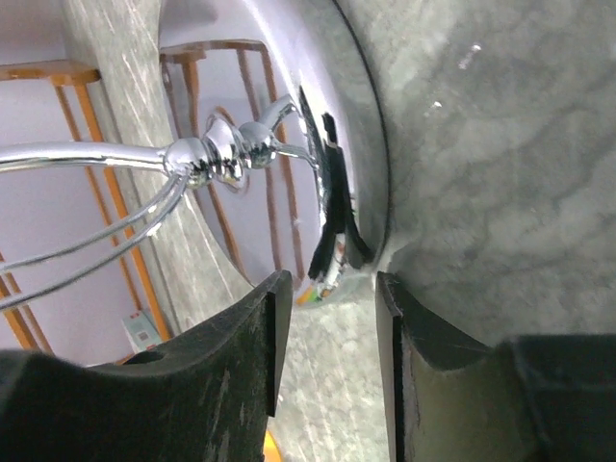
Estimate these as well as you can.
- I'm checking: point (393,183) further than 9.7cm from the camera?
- yep
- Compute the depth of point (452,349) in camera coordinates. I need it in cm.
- approximately 7.6cm
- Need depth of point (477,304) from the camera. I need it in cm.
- approximately 11.6cm
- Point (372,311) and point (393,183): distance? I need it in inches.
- approximately 2.3in
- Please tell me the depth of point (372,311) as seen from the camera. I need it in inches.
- approximately 6.5in
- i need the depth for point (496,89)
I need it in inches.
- approximately 3.5in
